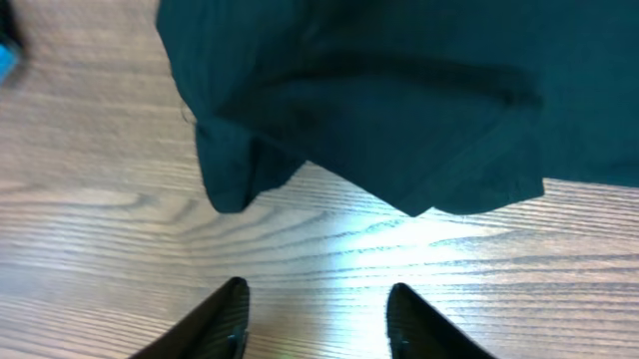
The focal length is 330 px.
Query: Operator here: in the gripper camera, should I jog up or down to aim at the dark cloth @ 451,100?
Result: up
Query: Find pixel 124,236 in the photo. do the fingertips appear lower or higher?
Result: lower
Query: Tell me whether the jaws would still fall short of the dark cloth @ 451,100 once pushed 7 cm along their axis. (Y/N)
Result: Y
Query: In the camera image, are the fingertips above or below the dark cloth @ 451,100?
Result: below
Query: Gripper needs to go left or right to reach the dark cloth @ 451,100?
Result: right
